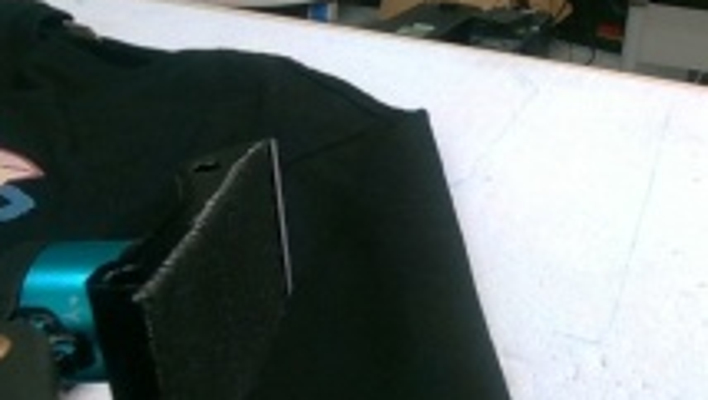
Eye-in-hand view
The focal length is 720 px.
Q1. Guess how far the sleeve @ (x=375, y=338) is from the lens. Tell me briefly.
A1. The distance between the lens and the sleeve @ (x=375, y=338) is 18.6 centimeters.

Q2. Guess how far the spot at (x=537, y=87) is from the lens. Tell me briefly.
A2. The distance between the lens and the spot at (x=537, y=87) is 39.2 centimeters.

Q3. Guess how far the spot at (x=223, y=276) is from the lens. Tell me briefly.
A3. The distance between the lens and the spot at (x=223, y=276) is 9.3 centimeters.

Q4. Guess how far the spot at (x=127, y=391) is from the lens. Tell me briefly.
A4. The distance between the lens and the spot at (x=127, y=391) is 7.8 centimeters.

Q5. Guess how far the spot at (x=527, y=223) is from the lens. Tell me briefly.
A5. The distance between the lens and the spot at (x=527, y=223) is 26.2 centimeters.

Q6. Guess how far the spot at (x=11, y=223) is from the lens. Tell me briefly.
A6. The distance between the lens and the spot at (x=11, y=223) is 25.0 centimeters.

